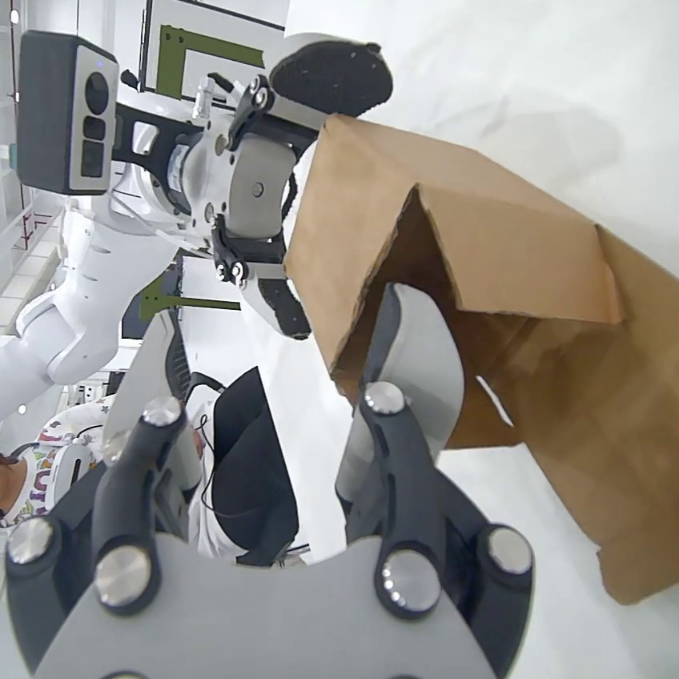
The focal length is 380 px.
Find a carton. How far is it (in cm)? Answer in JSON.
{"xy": [663, 424], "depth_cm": 10.7}
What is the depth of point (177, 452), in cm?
8.1
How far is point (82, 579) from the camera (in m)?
0.06
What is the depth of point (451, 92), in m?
0.20
